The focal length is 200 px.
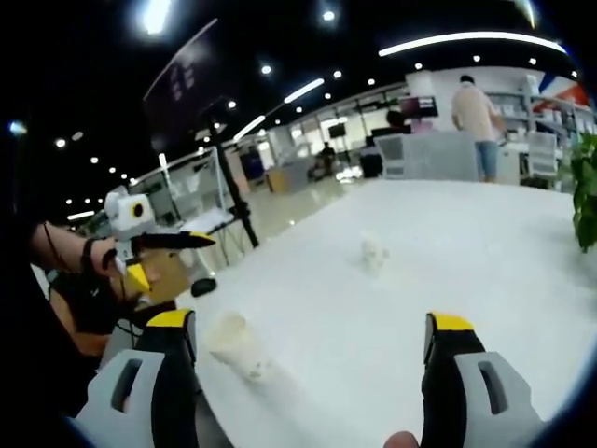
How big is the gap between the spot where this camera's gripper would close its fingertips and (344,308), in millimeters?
251

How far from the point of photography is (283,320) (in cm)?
36.4

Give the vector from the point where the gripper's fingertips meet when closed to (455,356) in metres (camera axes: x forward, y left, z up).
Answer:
(-0.076, -0.050, 0.002)

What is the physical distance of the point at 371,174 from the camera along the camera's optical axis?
14.500ft

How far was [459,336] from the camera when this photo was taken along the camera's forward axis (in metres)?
0.061

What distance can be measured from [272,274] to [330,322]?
24.9 cm

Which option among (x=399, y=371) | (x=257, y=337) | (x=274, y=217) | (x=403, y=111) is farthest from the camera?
(x=274, y=217)

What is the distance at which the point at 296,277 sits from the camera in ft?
1.613

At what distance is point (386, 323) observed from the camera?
28.7 centimetres

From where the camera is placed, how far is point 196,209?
5063 millimetres

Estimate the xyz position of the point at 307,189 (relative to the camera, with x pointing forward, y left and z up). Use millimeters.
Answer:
(5378, 13, 1065)

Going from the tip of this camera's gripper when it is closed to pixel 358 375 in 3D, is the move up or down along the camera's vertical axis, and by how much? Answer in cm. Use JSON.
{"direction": "down", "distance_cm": 15.3}

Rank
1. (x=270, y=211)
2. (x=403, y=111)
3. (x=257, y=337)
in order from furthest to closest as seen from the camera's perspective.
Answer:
(x=270, y=211) → (x=403, y=111) → (x=257, y=337)

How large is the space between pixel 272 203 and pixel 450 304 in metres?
4.939

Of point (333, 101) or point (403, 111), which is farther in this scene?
point (333, 101)

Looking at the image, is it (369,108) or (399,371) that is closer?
(399,371)

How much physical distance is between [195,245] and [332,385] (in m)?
0.309

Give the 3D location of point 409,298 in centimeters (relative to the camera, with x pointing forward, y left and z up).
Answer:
(31.7, -18.9, -13.0)

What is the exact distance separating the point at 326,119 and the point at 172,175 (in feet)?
16.171

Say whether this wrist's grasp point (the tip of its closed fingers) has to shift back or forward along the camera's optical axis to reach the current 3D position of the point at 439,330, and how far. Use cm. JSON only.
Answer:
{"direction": "back", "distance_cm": 5.6}

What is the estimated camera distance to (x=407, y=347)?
0.755 feet

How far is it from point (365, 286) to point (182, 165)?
6093 millimetres

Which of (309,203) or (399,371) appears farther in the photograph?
(309,203)

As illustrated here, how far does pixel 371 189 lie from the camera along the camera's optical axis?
3.375ft

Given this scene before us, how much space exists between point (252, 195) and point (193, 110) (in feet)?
17.145

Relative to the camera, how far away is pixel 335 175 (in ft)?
18.416

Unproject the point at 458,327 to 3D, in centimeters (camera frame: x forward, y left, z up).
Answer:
(6.8, -7.5, -4.9)
